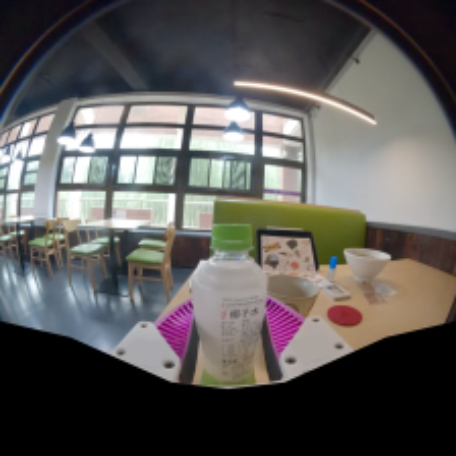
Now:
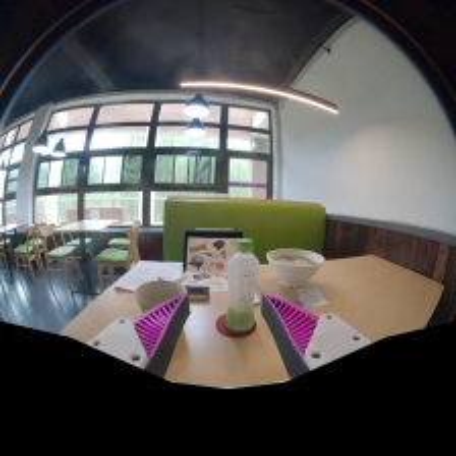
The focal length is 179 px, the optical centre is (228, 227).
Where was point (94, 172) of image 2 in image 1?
[124, 171]
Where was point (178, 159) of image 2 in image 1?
[213, 163]
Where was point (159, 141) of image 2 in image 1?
[193, 144]
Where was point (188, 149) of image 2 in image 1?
[223, 154]
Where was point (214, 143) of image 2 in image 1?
[249, 149]
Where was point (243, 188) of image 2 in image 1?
[277, 195]
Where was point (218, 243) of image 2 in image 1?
[291, 242]
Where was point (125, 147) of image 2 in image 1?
[157, 148]
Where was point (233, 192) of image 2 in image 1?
[267, 199]
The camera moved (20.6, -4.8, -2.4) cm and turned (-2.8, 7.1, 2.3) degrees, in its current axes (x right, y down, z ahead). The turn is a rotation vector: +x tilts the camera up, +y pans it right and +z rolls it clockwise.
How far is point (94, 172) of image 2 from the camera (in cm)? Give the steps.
Same point in image 1: (124, 171)
Lens distortion: too large to triangulate
Estimated depth: about 242.8 cm
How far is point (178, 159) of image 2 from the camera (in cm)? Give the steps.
Same point in image 1: (213, 163)
Lens distortion: too large to triangulate
Estimated depth: about 291.8 cm
